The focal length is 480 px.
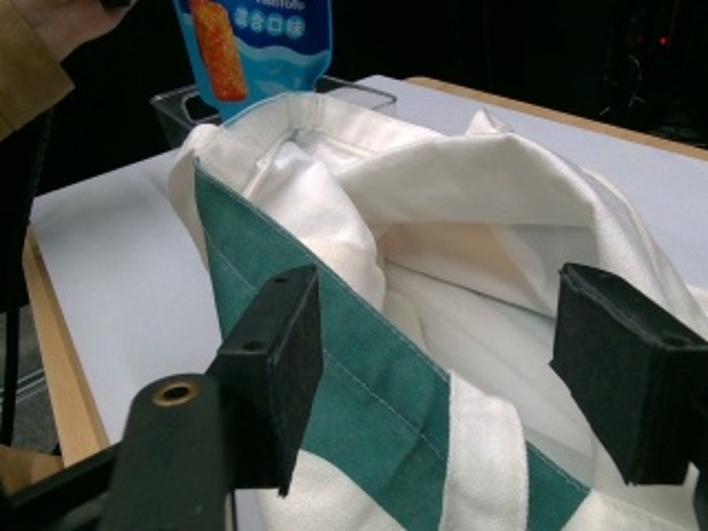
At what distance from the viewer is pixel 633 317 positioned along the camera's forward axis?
71 mm

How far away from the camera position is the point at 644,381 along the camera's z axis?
6.5 centimetres

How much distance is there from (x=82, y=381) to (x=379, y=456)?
0.265 m

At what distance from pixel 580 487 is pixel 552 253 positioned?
0.412 ft

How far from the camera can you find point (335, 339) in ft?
0.586

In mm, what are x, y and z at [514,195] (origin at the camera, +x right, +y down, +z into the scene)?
(74, -32, 216)

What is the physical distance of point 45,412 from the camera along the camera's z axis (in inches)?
49.00

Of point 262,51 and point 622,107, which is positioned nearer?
point 262,51

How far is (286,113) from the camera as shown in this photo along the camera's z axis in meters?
0.305

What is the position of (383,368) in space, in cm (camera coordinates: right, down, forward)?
(1.1, 3.7, 17.4)

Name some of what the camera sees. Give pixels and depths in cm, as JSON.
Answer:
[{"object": "tray", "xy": [180, 105], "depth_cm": 56.2}]

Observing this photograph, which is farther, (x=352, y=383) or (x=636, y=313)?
(x=352, y=383)

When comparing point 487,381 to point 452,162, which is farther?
point 487,381

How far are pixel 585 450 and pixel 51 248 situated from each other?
19.23 inches

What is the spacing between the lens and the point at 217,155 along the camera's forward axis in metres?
0.228

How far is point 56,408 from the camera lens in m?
0.344

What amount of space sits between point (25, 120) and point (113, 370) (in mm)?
269

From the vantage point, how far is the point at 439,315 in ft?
1.027
